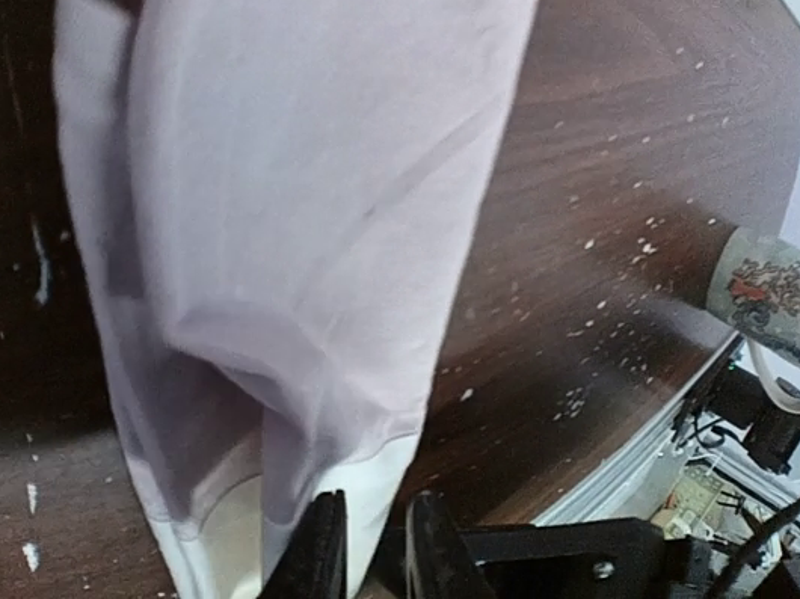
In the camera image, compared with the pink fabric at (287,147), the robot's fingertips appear lower.
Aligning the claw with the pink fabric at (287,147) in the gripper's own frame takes 0.7 inches to the left and 2.6 inches up.
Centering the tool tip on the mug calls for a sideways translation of 10.8 inches to the right.
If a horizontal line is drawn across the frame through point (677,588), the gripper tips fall above it.
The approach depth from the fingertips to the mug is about 7.3 inches.
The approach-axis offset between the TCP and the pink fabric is 1.1 inches.
